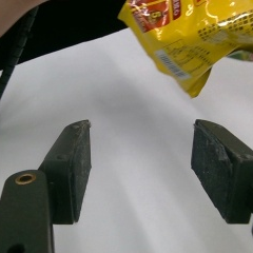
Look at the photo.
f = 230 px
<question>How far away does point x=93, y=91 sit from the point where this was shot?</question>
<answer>~32.2 cm</answer>
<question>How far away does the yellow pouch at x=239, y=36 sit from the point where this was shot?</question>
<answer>~13.1 cm</answer>
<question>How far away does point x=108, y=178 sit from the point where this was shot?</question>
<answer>~22.4 cm</answer>
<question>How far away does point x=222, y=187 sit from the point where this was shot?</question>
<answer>~8.0 cm</answer>
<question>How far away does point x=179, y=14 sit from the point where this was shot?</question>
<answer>~14.9 cm</answer>
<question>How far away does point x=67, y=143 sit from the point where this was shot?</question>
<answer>~8.2 cm</answer>
